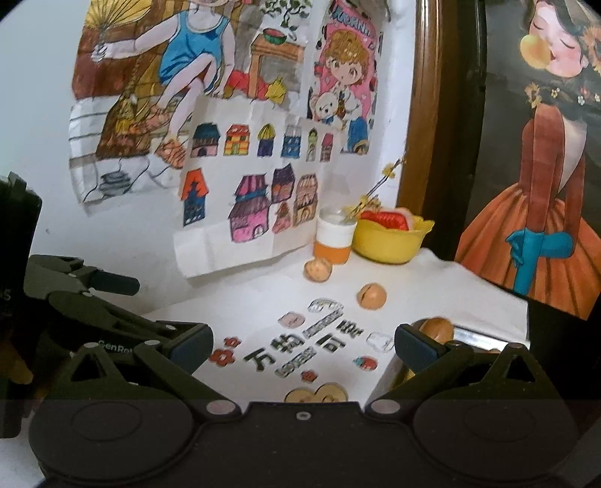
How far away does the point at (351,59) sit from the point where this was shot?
49.8 cm

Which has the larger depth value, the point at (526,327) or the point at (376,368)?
the point at (526,327)

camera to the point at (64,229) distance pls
23.9 cm

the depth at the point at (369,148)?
67.0 cm

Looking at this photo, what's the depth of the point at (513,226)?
71.4 cm

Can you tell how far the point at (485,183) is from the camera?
74.1 cm

